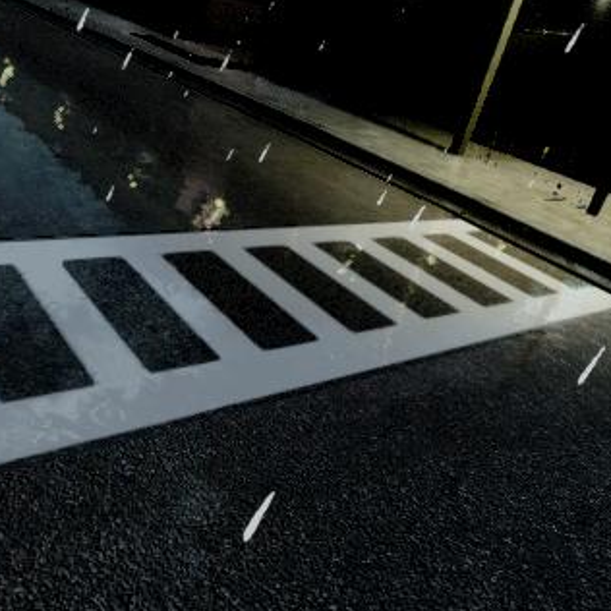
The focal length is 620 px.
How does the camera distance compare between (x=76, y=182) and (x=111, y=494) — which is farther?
(x=76, y=182)

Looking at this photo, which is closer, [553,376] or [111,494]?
[111,494]

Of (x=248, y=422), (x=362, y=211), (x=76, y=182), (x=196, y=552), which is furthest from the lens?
(x=362, y=211)

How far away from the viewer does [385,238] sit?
8.53 meters

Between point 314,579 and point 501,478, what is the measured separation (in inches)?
71.0

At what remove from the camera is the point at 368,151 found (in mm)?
12075

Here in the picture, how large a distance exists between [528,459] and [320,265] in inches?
125

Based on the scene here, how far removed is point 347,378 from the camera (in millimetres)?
5106

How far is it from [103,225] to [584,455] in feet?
16.5

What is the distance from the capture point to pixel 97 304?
5092 millimetres

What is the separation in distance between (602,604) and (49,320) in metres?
4.14

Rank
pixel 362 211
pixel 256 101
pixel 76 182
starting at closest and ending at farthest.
pixel 76 182 → pixel 362 211 → pixel 256 101

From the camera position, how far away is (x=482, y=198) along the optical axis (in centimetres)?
1076

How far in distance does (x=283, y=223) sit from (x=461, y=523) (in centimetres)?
490

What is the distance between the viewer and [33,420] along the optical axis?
370cm

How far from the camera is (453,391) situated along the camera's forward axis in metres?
5.36

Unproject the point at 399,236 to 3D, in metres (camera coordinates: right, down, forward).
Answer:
(1.27, -0.96, 8.76)

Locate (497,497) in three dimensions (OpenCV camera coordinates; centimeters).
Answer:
(127, 128, 427)

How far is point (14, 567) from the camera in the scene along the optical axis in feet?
9.26

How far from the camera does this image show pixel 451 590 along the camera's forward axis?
11.3 ft

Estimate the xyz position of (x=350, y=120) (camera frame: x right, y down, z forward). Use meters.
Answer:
(1.03, -4.41, 14.88)

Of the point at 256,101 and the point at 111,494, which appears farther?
the point at 256,101

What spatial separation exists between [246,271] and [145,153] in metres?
3.93
